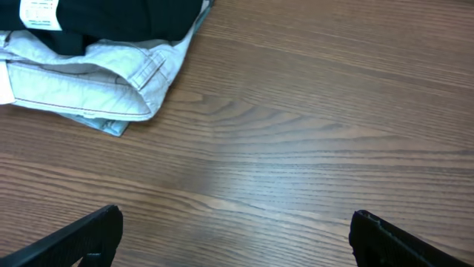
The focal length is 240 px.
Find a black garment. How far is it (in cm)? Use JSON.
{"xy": [126, 21], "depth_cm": 22.0}
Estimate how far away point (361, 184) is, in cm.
29.8
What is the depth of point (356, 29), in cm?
36.2
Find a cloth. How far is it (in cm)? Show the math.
Location: (107, 84)
Endpoints: (98, 43), (101, 119)
Size in the image = sqrt((101 - 98)^2 + (119 - 43)^2) = 76 px
Real size ≈ 7.4 cm
Depth = focal length * real size / size in the image = 240 * 7.4 / 76 = 23.4 cm
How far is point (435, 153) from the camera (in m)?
0.317
